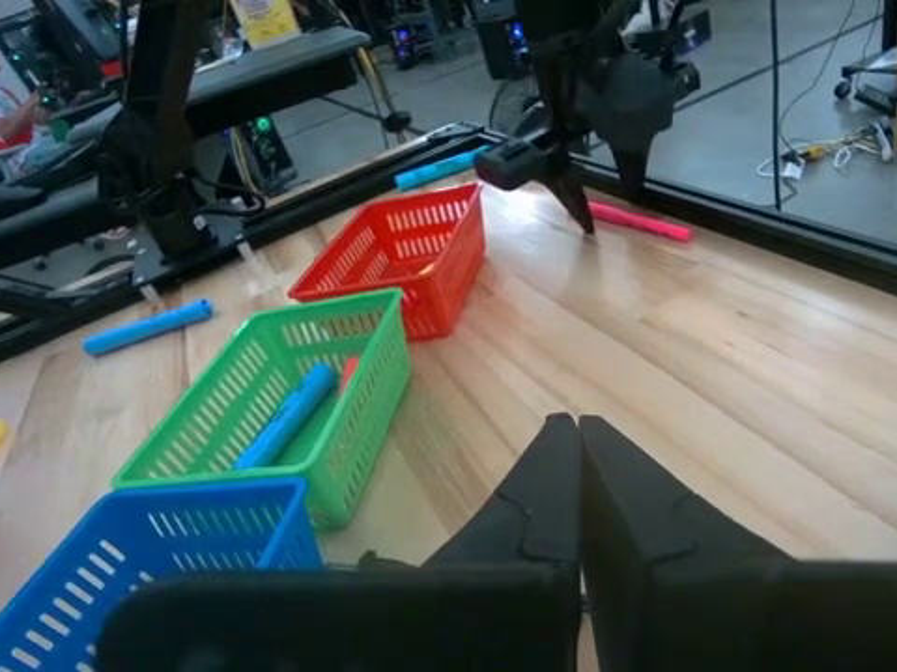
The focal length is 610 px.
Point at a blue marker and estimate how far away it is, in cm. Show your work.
Location: (114, 338)
Edge pixels: (84, 348), (212, 306)
Size in pixels = sqrt((212 - 84)^2 + (348 - 306)^2) = 135 px
True size: about 12.4 cm
Distance = focal length * true size / size in pixels = 610 * 12.4 / 135 = 56.0 cm
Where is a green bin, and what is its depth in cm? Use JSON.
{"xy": [296, 336], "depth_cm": 40.8}
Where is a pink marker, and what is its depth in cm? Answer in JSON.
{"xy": [608, 213], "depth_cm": 50.9}
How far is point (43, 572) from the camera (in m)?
0.250
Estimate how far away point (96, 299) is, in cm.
64.3
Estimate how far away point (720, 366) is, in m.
0.331
